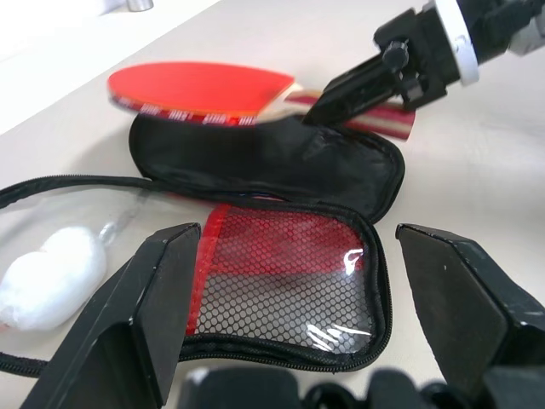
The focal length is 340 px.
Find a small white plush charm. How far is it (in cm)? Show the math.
Position in the image: (49, 281)
Edge pixels: (30, 253), (72, 314)
Size in pixels = sqrt((72 - 30)^2 + (314 - 253)^2) = 74 px
Actual size: about 4.1 cm
Depth = focal length * actual size / size in pixels = 340 * 4.1 / 74 = 18.8 cm
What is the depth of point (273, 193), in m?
0.261
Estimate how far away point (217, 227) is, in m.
0.215
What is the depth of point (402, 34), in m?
0.203
